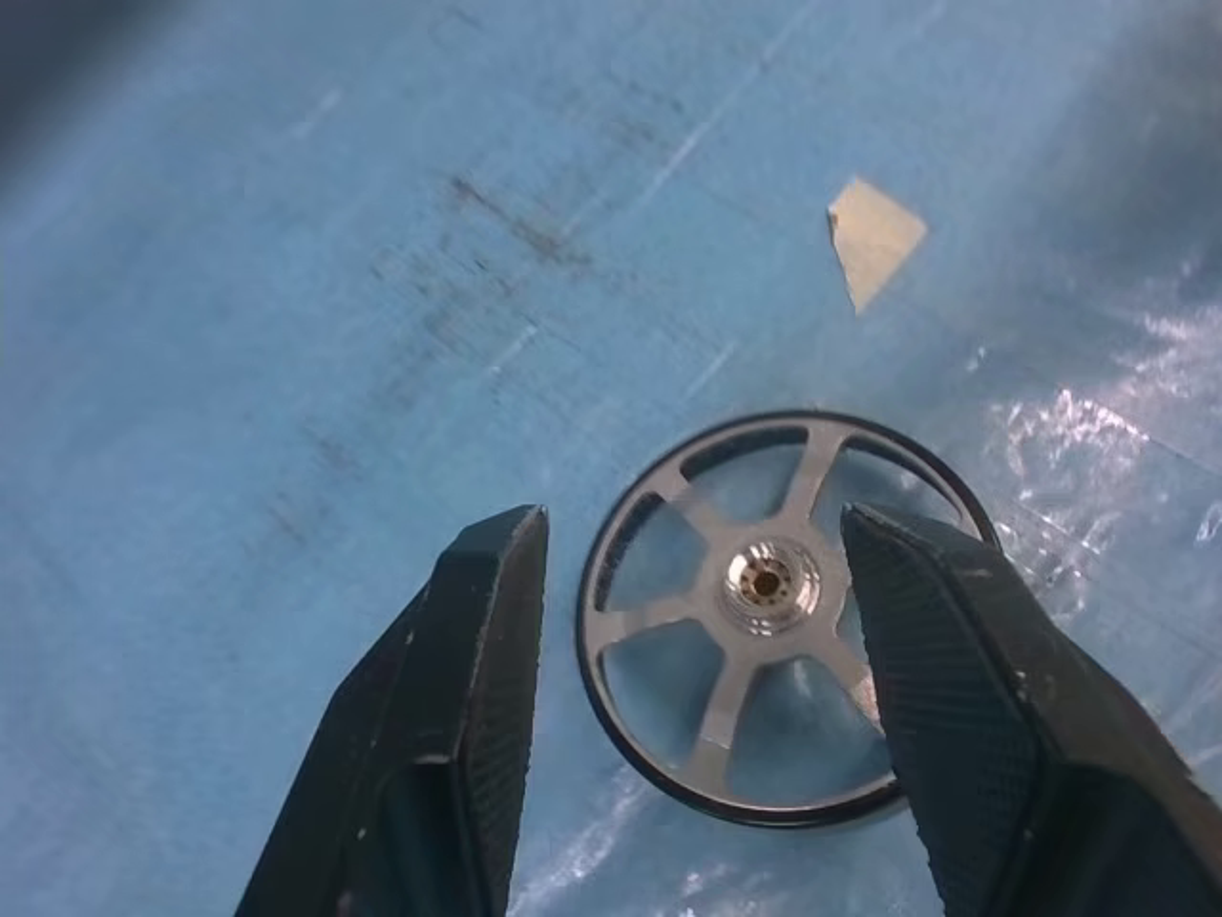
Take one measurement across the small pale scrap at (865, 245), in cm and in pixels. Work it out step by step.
Real size ≈ 2.4 cm
Edge pixels: (828, 217), (896, 270)
Size in pixels = sqrt((896 - 828)^2 + (270 - 217)^2) = 86 px
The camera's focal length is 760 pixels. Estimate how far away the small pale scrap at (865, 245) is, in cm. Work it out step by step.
Distance = focal length * real size / size in pixels = 760 * 2.4 / 86 = 21.2 cm
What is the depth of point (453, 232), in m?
0.23
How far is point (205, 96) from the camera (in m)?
0.28
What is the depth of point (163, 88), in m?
0.29
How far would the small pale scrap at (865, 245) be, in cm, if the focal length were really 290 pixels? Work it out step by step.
Distance = focal length * real size / size in pixels = 290 * 2.4 / 86 = 8.1 cm
